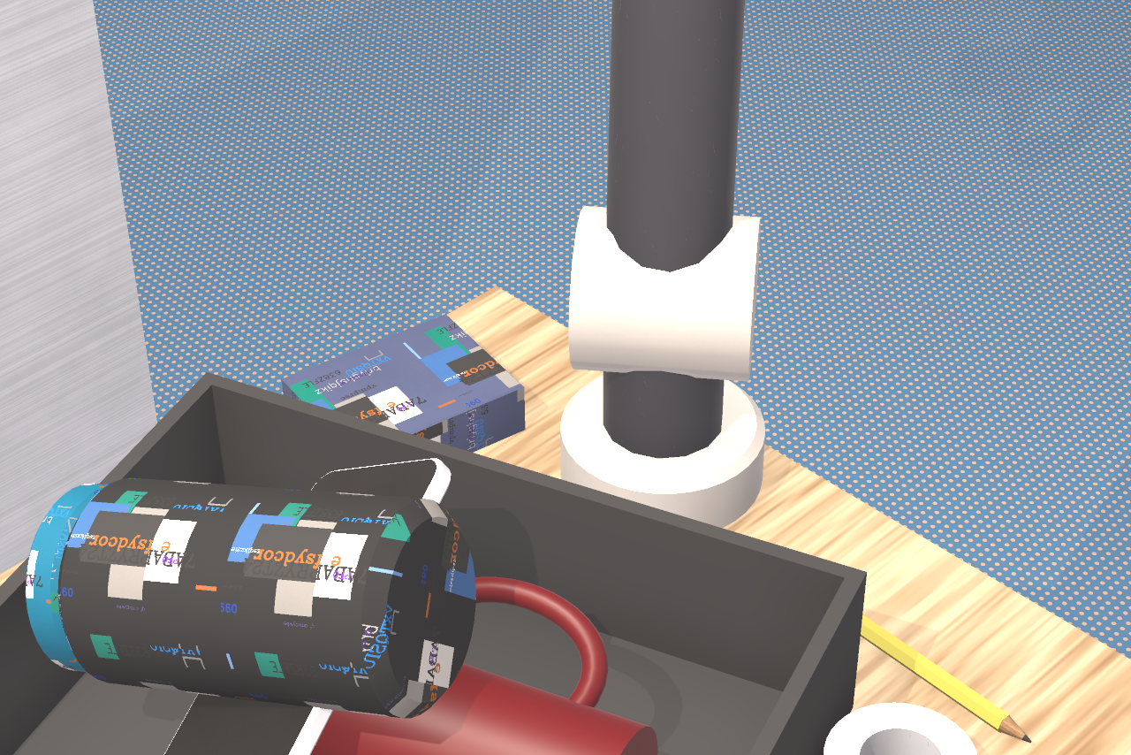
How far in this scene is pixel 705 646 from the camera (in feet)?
3.03

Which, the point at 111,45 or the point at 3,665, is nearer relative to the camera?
the point at 3,665

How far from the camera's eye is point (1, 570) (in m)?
1.49

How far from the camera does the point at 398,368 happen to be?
1.05 metres

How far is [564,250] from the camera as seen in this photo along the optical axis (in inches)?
90.22

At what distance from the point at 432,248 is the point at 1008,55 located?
75.2 cm

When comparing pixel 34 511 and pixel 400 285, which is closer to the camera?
pixel 34 511

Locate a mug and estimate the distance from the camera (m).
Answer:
(504,704), 0.824 m

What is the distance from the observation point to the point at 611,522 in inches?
35.69

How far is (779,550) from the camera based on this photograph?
880 mm

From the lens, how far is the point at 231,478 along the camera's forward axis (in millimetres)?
995

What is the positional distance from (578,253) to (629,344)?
0.143 feet

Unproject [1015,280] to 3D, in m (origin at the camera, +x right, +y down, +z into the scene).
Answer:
(0.449, -0.096, 2.245)

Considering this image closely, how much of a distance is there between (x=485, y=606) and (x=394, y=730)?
144 millimetres

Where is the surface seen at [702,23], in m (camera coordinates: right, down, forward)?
(0.054, -0.139, 0.882)

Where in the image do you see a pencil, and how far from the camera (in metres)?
(940, 680), 0.918 metres

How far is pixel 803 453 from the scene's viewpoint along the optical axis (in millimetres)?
2037

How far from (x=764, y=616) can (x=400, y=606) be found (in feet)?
0.61
